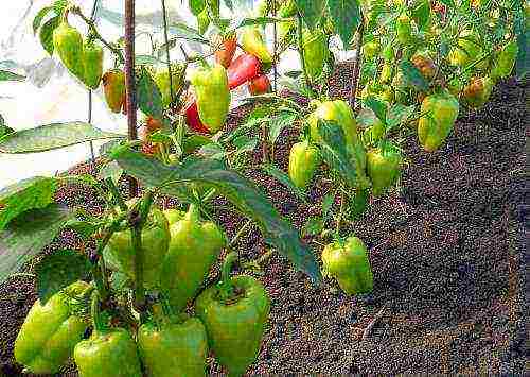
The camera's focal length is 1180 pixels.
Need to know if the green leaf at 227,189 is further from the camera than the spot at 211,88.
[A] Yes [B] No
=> [B] No
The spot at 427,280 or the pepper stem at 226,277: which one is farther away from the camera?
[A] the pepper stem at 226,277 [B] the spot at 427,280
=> [B] the spot at 427,280
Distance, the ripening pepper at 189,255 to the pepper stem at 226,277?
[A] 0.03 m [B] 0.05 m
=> [B] 0.05 m
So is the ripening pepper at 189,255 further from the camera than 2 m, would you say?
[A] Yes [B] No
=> [B] No
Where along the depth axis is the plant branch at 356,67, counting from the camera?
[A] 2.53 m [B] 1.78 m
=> [B] 1.78 m
